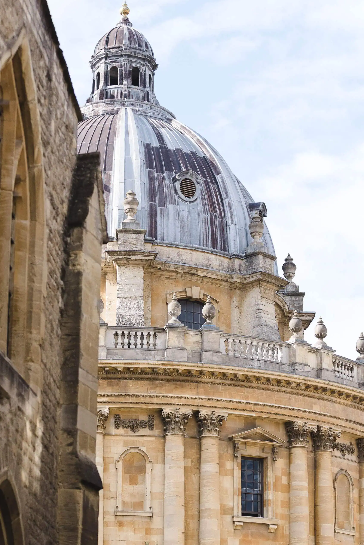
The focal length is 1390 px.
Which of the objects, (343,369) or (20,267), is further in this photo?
(343,369)

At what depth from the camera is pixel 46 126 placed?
16.5 meters

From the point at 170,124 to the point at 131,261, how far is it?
29.7ft

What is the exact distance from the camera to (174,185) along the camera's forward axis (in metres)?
53.1

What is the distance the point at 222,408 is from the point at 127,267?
7138 mm

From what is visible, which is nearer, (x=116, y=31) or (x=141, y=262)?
(x=141, y=262)

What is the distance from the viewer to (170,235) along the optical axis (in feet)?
170

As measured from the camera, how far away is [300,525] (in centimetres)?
4594

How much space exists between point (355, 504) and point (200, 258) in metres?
10.6

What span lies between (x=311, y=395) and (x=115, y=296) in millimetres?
7962

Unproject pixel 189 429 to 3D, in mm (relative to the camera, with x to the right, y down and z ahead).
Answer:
(259, 5122, 45508)

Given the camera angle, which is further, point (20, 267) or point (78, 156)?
point (78, 156)

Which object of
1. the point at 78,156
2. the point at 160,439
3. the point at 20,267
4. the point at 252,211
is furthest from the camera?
the point at 252,211

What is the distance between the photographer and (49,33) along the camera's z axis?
16879 mm

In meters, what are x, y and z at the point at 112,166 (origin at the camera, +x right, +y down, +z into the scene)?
(-2.61, -3.99, 52.43)

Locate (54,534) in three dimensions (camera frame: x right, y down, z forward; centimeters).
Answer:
(-149, 305, 1632)

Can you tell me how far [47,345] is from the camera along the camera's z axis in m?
16.4

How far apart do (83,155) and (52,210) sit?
242 centimetres

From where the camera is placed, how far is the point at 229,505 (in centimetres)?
4517

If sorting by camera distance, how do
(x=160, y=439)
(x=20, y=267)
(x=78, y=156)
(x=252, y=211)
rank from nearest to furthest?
(x=20, y=267)
(x=78, y=156)
(x=160, y=439)
(x=252, y=211)

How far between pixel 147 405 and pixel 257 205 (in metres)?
12.6

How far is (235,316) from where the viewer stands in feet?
170

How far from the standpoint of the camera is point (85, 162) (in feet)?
61.6
